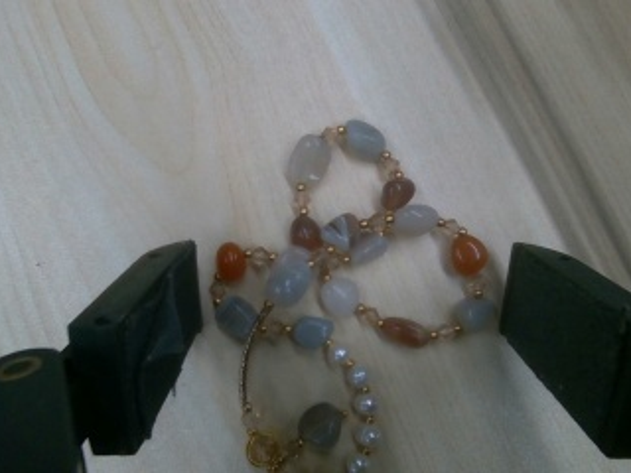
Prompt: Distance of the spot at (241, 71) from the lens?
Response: The depth is 11.1 centimetres.

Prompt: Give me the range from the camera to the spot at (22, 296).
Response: Approximately 10.5 centimetres.

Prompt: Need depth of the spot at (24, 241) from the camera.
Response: That's 10.6 centimetres.

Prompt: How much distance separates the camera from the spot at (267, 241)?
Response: Somewhere near 10.7 centimetres.

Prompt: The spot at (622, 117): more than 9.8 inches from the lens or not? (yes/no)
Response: No.

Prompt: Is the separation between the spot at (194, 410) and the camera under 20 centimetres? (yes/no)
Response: Yes.

